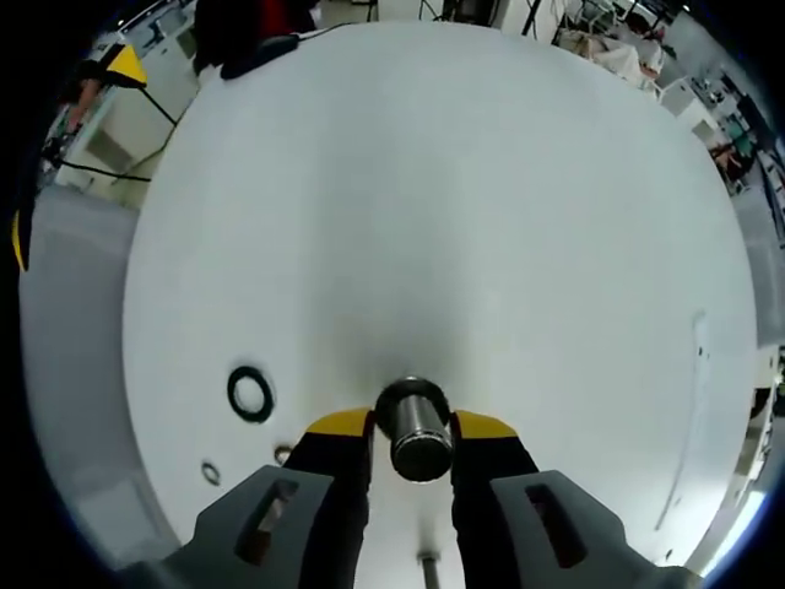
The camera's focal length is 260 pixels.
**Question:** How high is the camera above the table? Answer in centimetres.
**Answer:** It's 13.7 cm up.

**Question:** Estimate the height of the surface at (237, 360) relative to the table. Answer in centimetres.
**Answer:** Its height is 0.0 cm.

